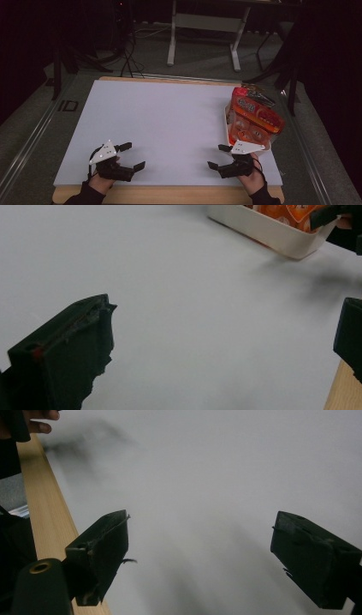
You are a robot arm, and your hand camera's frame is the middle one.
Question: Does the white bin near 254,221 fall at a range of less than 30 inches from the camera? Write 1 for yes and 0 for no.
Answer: 1

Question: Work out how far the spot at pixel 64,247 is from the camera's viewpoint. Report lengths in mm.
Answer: 305 millimetres

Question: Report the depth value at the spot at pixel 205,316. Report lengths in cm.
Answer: 25 centimetres

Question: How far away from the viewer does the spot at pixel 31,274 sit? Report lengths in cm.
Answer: 25 centimetres

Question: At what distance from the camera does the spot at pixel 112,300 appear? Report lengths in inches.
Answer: 10 inches

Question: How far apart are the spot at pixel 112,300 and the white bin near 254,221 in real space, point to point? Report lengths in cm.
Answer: 29 centimetres

